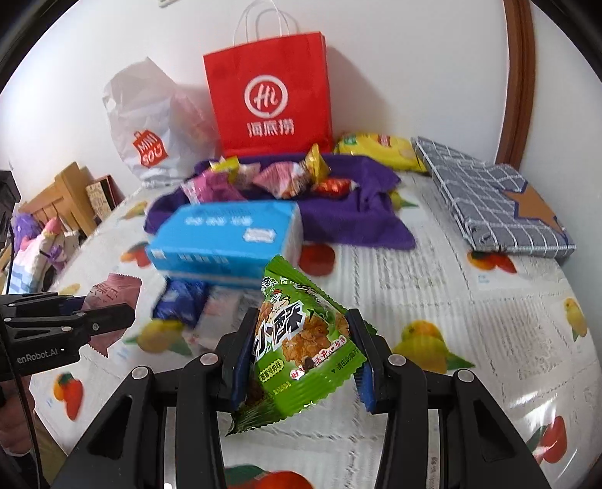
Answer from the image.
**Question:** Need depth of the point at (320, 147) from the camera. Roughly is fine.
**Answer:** 42 cm.

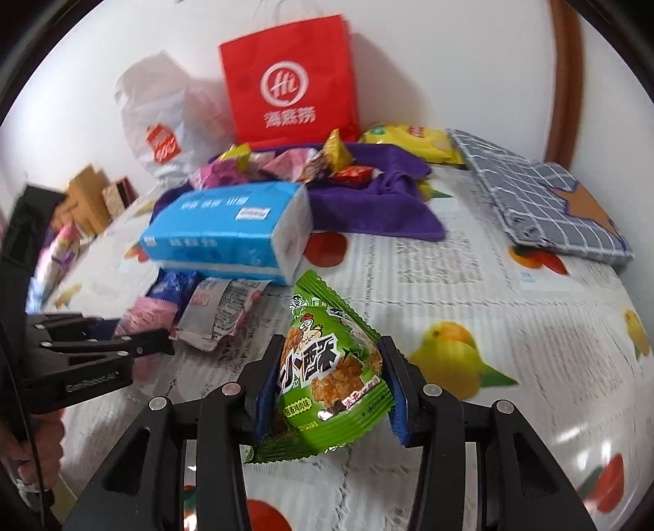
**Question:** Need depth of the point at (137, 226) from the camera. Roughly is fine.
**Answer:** 34 cm.

